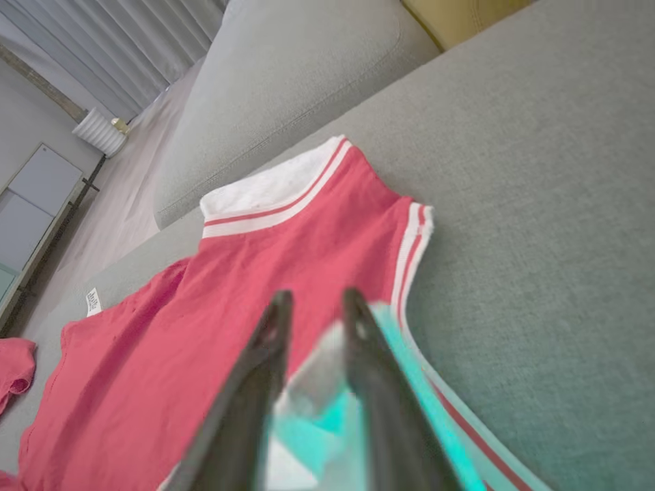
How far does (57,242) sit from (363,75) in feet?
9.96

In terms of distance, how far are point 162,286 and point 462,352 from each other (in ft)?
0.83

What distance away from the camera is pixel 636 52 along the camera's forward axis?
0.19 metres

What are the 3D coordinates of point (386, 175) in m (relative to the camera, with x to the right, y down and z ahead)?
(0.041, -0.048, 0.238)

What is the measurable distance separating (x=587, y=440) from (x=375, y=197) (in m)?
0.14

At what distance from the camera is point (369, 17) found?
1.767 ft

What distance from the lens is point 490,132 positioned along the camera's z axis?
212 millimetres

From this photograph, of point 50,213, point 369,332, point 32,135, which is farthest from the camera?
point 32,135

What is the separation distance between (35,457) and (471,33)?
63.3 cm

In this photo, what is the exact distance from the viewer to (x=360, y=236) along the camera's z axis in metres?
0.19

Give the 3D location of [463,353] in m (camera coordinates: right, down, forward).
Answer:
(0.059, 0.047, 0.146)

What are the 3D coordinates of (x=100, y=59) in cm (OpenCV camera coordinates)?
(-229.6, -188.6, 337.7)

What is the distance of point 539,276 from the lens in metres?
0.15

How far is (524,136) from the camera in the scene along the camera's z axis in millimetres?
197

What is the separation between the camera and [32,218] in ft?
6.97

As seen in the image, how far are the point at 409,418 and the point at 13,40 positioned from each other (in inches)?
180.26

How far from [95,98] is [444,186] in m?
4.57

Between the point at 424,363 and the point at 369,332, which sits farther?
the point at 424,363

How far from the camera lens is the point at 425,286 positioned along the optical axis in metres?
0.17

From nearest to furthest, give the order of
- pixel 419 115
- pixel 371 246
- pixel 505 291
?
pixel 505 291, pixel 371 246, pixel 419 115

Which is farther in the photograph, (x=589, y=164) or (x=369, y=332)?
(x=589, y=164)

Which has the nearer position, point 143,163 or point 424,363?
point 424,363

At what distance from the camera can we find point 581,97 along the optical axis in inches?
7.62
